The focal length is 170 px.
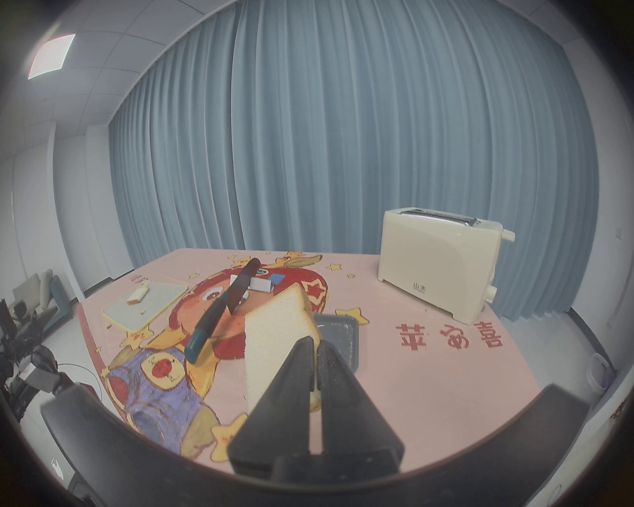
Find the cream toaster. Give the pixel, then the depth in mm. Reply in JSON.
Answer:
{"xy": [440, 260], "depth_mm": 250}

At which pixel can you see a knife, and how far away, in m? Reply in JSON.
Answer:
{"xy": [220, 307], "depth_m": 0.248}

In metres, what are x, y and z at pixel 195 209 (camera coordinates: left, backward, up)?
(1.092, -1.329, 0.399)

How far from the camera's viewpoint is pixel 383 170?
2.755ft

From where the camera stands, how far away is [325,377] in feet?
0.202

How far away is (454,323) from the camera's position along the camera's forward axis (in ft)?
0.772

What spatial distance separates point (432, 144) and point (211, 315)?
111.1 centimetres

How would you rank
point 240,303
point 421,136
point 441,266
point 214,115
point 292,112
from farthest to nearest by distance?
point 214,115 > point 292,112 > point 421,136 > point 240,303 > point 441,266

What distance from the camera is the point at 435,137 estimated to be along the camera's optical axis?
670 millimetres

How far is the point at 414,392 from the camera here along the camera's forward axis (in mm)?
148

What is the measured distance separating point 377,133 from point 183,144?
1530 millimetres

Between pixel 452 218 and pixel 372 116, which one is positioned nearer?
pixel 452 218

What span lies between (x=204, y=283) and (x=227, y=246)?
3.242 ft

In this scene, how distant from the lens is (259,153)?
0.957 m

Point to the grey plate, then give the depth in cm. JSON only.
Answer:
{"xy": [337, 332], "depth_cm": 25.5}

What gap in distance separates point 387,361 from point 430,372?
59mm

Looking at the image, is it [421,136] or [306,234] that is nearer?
[421,136]

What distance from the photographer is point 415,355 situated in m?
0.197

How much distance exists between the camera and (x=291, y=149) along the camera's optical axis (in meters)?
0.905

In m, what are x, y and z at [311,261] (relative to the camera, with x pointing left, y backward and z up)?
(0.016, -0.515, -0.025)
